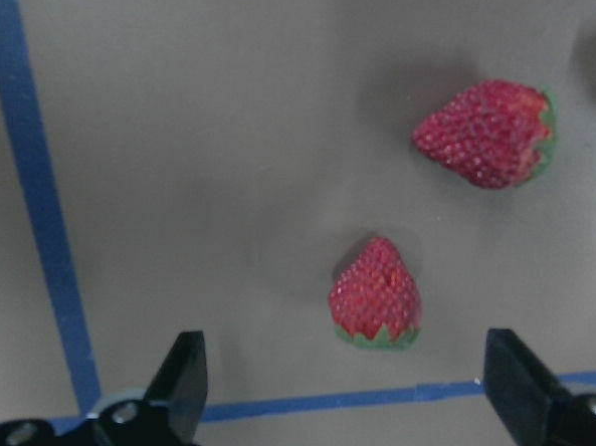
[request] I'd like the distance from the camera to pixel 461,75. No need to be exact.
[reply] 14 centimeters
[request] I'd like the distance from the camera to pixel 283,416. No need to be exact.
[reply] 21 centimeters
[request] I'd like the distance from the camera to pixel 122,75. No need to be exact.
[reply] 13 centimeters
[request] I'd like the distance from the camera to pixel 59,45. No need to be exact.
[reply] 12 centimeters
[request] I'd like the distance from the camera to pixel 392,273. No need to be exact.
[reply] 16 centimeters
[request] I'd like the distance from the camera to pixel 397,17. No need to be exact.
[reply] 13 centimeters
